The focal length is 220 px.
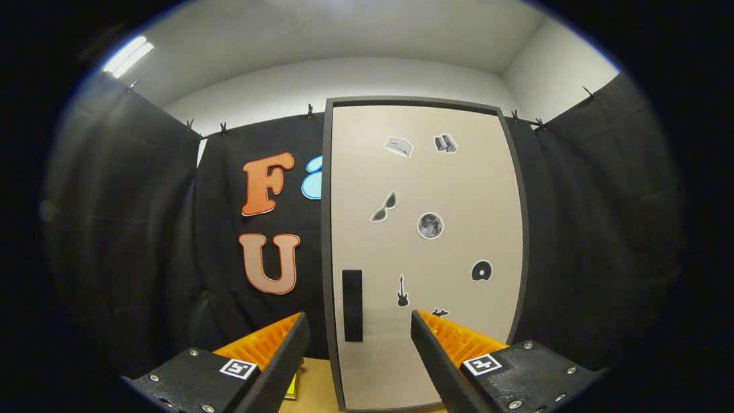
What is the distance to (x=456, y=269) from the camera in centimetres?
32.2

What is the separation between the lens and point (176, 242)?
70.5cm

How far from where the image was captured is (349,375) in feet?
0.961

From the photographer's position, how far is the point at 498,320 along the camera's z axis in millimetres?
300

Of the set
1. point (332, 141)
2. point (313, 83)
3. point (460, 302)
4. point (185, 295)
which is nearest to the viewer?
point (460, 302)

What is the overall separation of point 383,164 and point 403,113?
13.2cm

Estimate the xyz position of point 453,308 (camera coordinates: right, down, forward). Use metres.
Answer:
(0.147, 0.193, 0.310)

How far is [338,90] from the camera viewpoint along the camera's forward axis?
135.1 cm

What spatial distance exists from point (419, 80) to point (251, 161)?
4.428 feet

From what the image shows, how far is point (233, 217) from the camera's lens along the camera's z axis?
885 millimetres

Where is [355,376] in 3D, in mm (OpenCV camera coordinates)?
(-18, 366, 292)

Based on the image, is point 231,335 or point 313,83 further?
point 313,83

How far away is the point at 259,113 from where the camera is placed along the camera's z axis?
1304 mm

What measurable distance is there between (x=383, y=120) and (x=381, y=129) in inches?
1.01

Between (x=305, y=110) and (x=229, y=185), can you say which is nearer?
(x=229, y=185)

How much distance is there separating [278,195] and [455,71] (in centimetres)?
180.0

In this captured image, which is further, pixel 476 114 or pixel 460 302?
pixel 476 114

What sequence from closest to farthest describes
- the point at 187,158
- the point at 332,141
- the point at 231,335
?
the point at 332,141 < the point at 231,335 < the point at 187,158

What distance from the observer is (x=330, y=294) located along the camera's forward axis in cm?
32.7

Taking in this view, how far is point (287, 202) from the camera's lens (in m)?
0.880

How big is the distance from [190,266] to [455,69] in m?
2.429

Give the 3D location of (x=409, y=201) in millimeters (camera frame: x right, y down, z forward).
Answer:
(68, -10, 345)

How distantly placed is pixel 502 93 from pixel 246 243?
2185 millimetres
